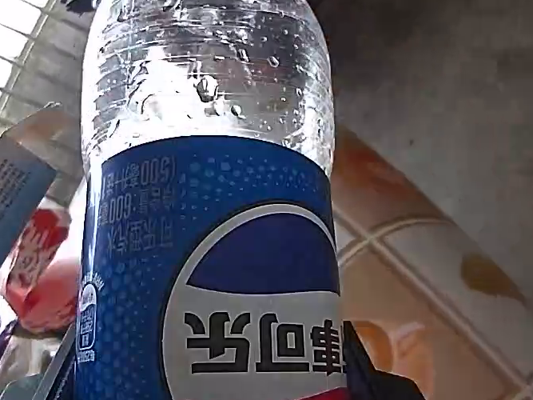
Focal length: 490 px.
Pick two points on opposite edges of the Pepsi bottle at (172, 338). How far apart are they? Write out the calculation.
Actual size ~ 5.4 cm
Opposite edges: (77, 338), (341, 338)
Size in the image = 341 - 77 = 264 px
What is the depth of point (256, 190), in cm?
9.7
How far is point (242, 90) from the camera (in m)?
0.108
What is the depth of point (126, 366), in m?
0.088
